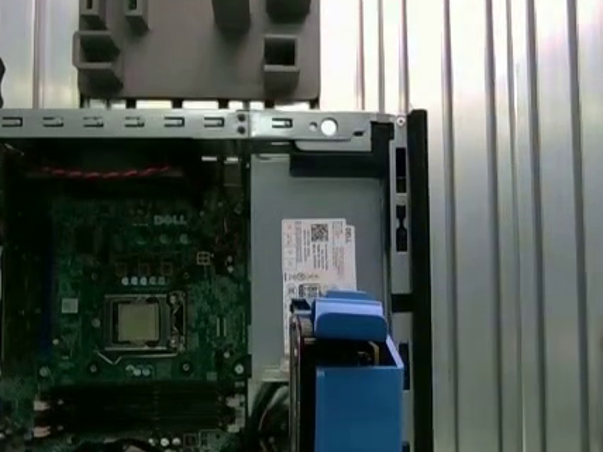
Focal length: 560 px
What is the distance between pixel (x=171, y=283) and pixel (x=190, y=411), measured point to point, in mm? roughly 104 mm
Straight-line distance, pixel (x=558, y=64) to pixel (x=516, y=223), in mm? Approximately 153 mm.
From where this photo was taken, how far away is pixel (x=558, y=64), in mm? 512 mm or so.
